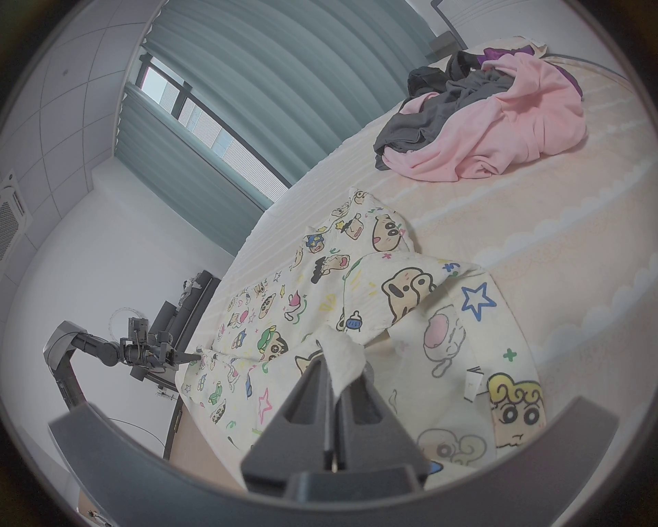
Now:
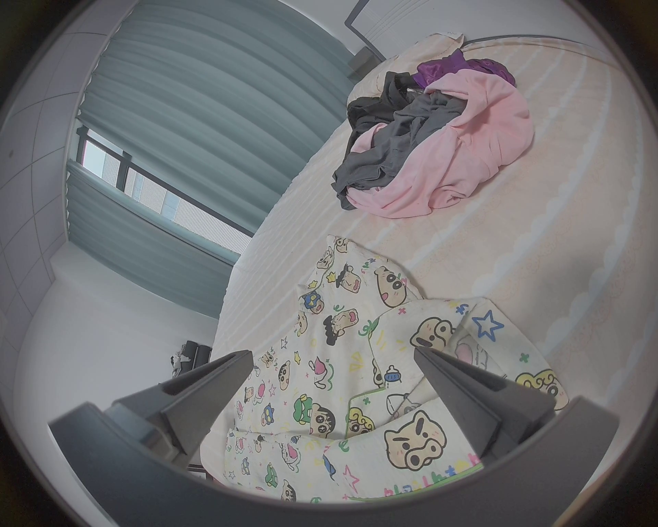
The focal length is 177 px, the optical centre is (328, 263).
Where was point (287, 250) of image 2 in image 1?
[313, 200]
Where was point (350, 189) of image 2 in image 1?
[386, 149]
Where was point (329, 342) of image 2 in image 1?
[313, 280]
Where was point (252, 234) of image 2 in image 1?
[291, 186]
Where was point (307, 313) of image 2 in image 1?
[305, 250]
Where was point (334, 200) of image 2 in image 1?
[371, 161]
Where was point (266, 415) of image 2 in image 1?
[238, 339]
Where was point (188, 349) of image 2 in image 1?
[202, 278]
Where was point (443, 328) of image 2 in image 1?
[422, 281]
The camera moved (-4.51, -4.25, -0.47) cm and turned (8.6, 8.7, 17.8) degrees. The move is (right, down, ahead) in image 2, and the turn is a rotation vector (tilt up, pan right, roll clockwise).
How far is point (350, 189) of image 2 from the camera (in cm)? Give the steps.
Same point in image 1: (386, 149)
Lens distortion: too large to triangulate
Depth ≈ 34.3 cm
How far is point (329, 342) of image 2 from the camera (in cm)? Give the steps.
Same point in image 1: (313, 280)
Lens distortion: small
Without the rotation = (313, 280) rotated by (-8.6, -8.7, -17.8) degrees = (295, 316)
Disparity in x = 295 − 329 = -34 px
Pixels from centre = 295 − 328 = -33 px
Depth = (focal length × move right − pixels from centre × move ahead) ÷ disparity = (177 × (-4.51) − (-33) × (-0.47)) ÷ (-34) = (-798.27 − 15.51) ÷ (-34) = -813.78 ÷ (-34) = 23.9 cm
